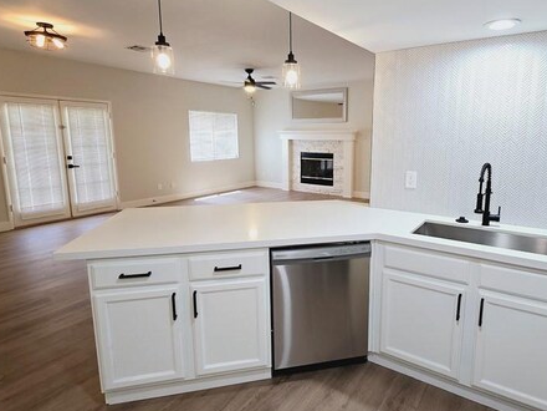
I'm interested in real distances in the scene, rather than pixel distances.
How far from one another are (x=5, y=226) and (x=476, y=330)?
20.5 feet

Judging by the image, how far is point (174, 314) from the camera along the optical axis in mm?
1893

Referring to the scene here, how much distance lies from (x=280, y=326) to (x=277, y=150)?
22.9ft

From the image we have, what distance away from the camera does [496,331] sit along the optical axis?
5.26ft

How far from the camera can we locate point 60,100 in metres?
5.76

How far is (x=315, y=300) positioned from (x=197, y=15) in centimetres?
293

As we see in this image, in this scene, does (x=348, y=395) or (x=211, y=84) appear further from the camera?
(x=211, y=84)

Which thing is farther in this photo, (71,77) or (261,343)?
(71,77)

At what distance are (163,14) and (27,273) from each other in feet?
9.78

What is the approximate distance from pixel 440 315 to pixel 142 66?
613 centimetres

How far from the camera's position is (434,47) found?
7.06 ft

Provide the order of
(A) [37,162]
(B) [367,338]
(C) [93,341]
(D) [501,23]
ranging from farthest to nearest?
(A) [37,162] > (C) [93,341] > (B) [367,338] > (D) [501,23]

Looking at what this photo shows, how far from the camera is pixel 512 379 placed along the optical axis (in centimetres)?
159

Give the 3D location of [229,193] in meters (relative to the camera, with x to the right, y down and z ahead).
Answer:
(-0.97, -0.30, 8.25)

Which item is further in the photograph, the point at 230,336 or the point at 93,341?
the point at 93,341

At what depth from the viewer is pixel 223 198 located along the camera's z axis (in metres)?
7.64

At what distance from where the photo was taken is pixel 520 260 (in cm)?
146

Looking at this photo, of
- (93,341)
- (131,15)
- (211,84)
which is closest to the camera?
(93,341)

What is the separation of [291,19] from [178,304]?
2805mm

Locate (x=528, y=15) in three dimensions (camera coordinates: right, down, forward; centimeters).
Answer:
(135, -101, 156)

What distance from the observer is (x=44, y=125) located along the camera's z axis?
5683mm

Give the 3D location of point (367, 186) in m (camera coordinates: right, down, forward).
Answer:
(2.10, -0.43, 7.18)

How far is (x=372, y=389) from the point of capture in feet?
6.45
